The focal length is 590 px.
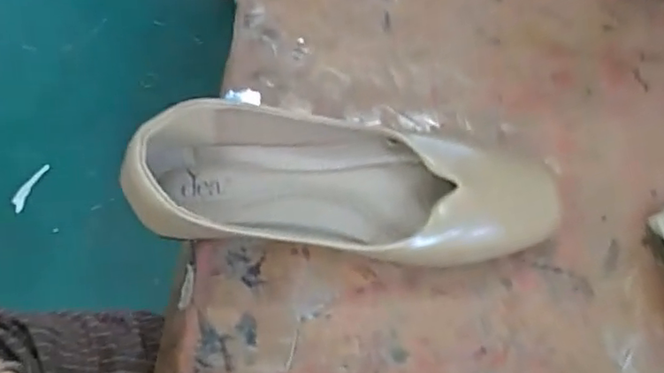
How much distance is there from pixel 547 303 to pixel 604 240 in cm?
5.5

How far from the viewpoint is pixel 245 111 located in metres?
0.349

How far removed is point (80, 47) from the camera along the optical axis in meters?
1.288

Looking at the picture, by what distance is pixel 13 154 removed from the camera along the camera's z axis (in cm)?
118.6

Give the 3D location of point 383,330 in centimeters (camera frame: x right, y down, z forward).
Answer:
(3.0, 8.3, 34.0)

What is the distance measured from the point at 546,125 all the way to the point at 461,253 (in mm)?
117

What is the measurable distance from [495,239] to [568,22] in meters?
0.186

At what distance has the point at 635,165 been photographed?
37.4 centimetres

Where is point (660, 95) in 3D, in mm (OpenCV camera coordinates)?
(221, -61, 393)

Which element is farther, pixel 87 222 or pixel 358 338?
pixel 87 222

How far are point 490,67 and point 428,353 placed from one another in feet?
0.651

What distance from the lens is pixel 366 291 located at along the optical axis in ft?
1.142

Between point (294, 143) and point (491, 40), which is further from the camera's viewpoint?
point (491, 40)

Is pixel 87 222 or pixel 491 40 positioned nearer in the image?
pixel 491 40

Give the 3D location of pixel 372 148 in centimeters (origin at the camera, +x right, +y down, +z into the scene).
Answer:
(2.6, -2.4, 37.3)

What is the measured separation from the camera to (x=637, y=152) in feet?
1.240

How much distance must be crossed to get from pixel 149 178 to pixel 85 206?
93.9cm

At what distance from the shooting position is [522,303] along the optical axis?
341 mm

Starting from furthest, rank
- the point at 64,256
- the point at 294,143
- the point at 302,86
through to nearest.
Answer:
the point at 64,256 > the point at 302,86 > the point at 294,143

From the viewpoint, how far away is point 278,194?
14.37 inches

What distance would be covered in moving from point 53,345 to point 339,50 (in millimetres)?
280

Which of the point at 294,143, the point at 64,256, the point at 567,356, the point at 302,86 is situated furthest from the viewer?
the point at 64,256

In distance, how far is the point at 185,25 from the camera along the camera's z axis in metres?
1.294
